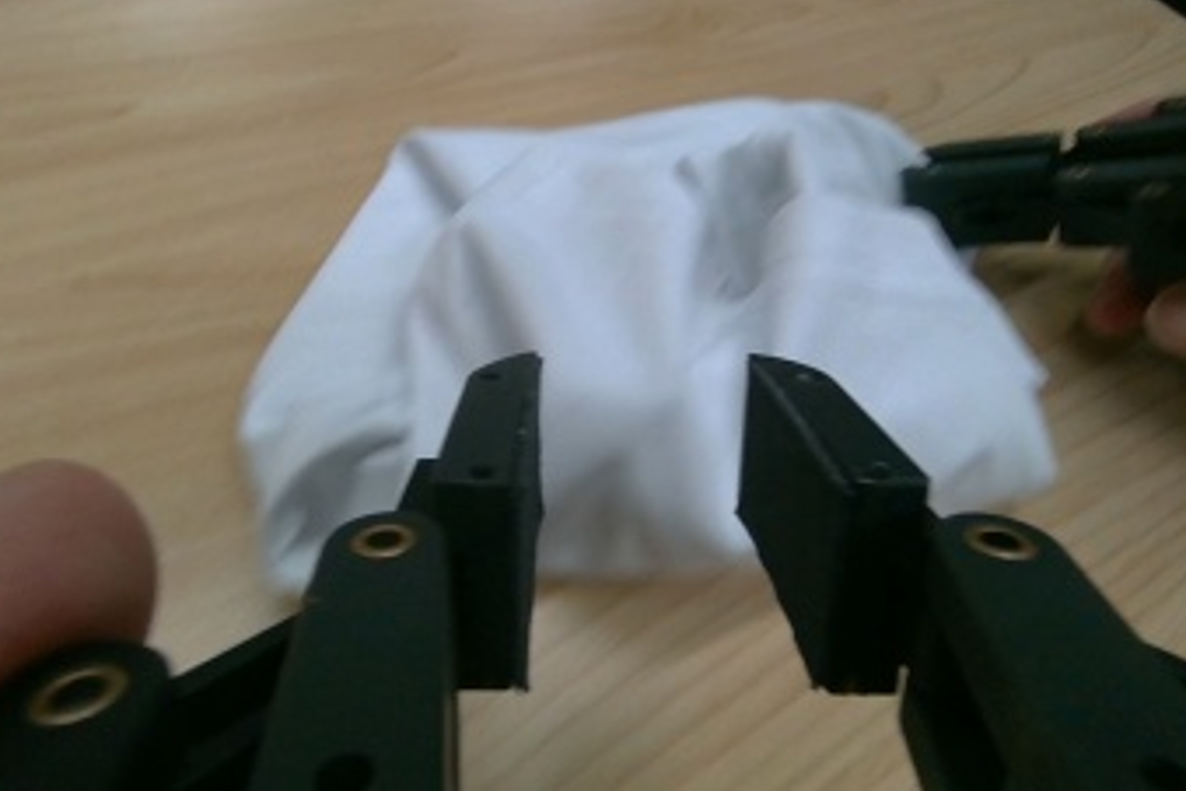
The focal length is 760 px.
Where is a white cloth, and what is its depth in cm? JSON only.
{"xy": [645, 246], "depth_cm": 16.9}
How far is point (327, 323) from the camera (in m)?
0.175
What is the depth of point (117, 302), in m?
0.170
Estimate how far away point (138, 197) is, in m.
0.188
